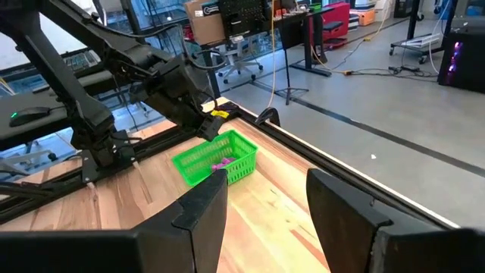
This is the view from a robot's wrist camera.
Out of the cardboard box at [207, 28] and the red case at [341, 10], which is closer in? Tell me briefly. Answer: It looks like the cardboard box is nearer.
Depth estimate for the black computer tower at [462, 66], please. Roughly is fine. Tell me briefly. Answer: Approximately 223 cm.
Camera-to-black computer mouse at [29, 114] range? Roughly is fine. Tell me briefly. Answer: 83 cm.
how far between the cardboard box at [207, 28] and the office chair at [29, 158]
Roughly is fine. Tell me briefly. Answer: Roughly 221 cm.
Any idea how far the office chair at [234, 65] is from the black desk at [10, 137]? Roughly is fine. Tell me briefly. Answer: approx 301 cm
